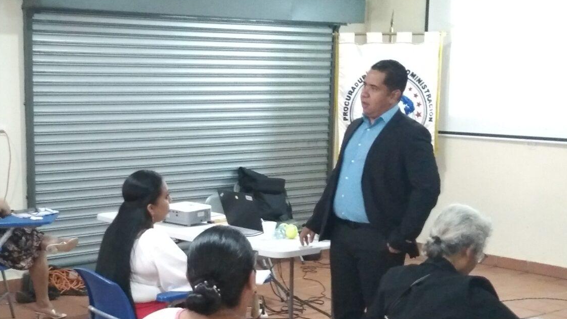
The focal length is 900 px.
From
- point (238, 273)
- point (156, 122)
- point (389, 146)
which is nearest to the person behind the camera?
point (238, 273)

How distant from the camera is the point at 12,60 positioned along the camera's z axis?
6229mm

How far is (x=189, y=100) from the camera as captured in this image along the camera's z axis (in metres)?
7.33

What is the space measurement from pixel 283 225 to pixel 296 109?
3.41 m

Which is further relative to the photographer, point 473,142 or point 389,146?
point 473,142

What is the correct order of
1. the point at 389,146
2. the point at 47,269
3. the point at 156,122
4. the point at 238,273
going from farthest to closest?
the point at 156,122
the point at 47,269
the point at 389,146
the point at 238,273

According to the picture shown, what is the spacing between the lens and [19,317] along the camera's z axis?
5.68 meters

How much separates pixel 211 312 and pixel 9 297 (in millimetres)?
3991

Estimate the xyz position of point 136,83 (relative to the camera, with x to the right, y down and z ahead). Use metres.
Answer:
(-1.13, -0.59, 6.94)

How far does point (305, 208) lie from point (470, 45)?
2.01 metres

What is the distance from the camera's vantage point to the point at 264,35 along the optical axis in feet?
25.6

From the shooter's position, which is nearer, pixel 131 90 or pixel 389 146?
pixel 389 146

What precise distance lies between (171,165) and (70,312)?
1.76m

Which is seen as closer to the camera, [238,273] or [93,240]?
[238,273]

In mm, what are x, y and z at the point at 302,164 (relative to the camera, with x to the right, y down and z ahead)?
(159, 45, 8248)

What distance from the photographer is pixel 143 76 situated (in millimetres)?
6979

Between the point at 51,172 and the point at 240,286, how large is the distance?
4472 millimetres

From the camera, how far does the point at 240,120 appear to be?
304 inches

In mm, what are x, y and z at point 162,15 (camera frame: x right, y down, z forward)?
(-944, -1107, 7017)

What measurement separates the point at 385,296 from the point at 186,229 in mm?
2262

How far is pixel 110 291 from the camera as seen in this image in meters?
3.44

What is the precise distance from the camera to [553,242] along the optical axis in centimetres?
746

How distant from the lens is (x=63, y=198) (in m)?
6.50
